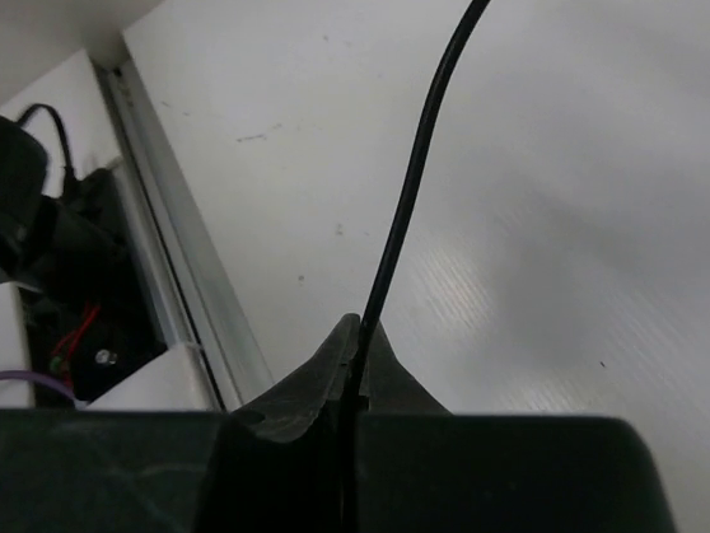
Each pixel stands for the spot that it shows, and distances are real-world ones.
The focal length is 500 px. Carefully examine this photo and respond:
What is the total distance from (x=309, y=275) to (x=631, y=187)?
199 millimetres

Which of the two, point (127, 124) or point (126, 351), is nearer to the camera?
point (126, 351)

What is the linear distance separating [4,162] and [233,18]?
11.01 inches

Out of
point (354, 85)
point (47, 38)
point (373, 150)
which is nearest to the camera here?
point (373, 150)

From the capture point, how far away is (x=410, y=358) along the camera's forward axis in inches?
10.97

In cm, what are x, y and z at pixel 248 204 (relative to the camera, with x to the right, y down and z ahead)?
(-7.8, -4.6, 37.3)

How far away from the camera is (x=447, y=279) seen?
0.290 meters

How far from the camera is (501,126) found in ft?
1.053

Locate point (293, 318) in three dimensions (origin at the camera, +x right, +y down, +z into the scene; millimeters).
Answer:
(-38, 33, 317)

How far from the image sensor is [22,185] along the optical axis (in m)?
0.295

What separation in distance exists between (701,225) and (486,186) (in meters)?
0.118

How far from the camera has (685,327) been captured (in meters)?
0.234

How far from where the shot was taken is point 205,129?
0.429 m

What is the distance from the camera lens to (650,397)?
0.745 feet

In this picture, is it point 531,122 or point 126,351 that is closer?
point 531,122

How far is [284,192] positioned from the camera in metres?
0.365

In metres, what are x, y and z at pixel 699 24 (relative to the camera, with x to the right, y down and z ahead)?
(0.217, -0.152, 0.299)

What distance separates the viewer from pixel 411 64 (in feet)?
1.226

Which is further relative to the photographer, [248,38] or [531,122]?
[248,38]

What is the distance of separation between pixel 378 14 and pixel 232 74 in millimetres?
139

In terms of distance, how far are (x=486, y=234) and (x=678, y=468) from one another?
0.493 feet

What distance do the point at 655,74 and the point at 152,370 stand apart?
0.369 meters

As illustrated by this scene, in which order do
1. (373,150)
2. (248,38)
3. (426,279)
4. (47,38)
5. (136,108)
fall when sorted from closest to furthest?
1. (426,279)
2. (373,150)
3. (248,38)
4. (136,108)
5. (47,38)
